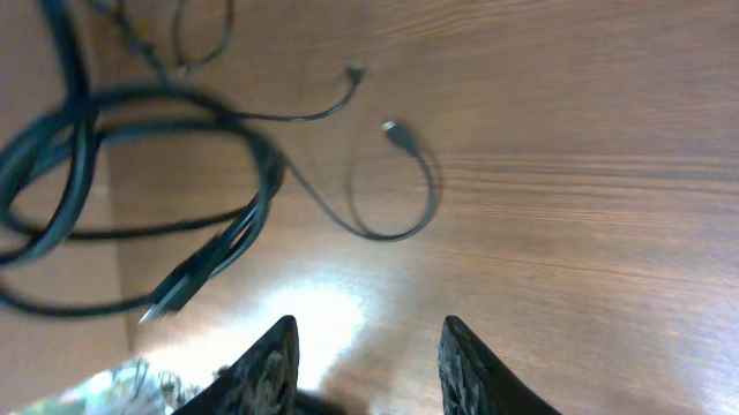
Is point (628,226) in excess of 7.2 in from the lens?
Yes.
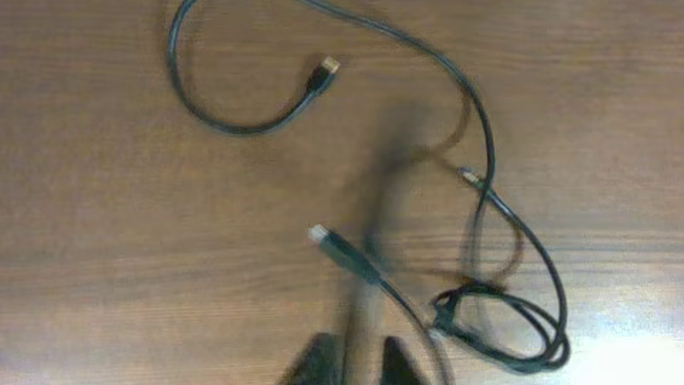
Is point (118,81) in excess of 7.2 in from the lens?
Yes.
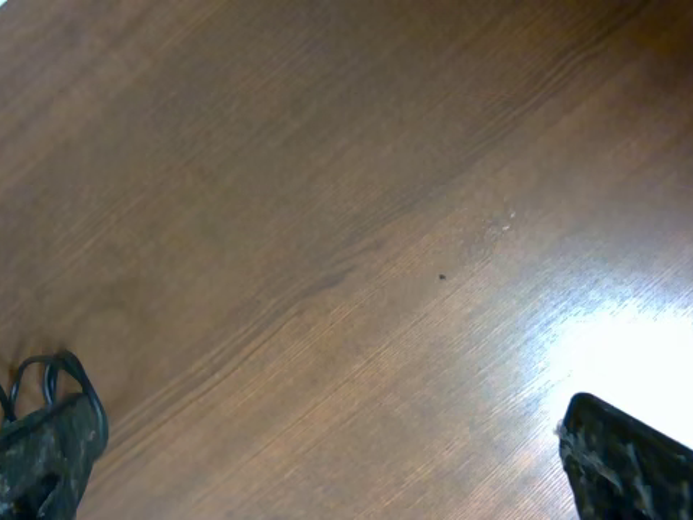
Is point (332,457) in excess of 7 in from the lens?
Yes.
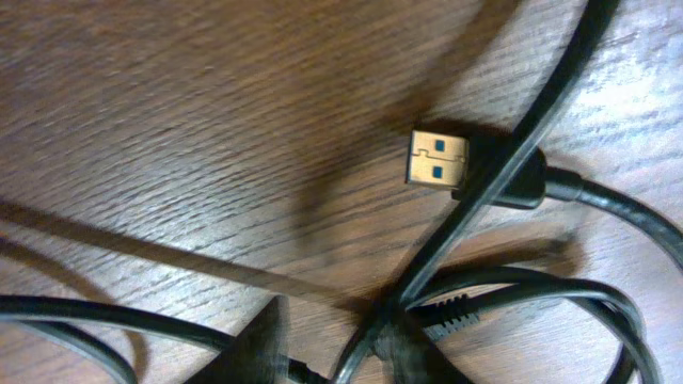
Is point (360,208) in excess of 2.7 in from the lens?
Yes.
